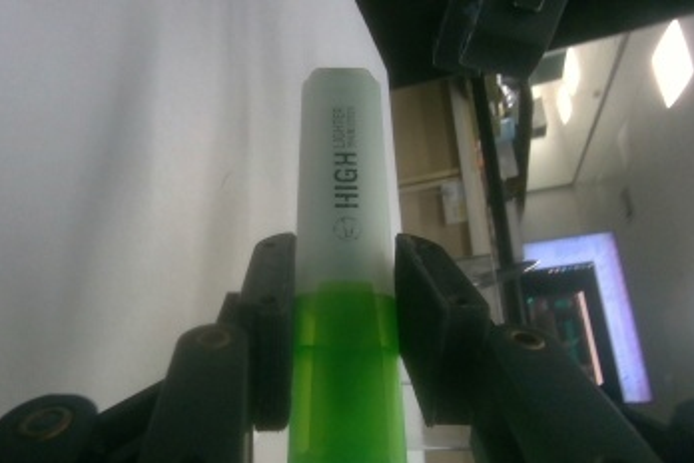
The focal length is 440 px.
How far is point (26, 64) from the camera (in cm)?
11.3
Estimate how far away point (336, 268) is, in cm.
8.4
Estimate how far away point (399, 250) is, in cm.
8.8
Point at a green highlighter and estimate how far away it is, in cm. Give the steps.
Location: (344, 300)
Endpoints: (296, 273), (391, 273)
Span in pixels = 391 − 296 = 95 px
True span ≈ 1.9 cm
Distance = focal length × true span ÷ span in pixels = 440 × 1.9 ÷ 95 = 8.8 cm
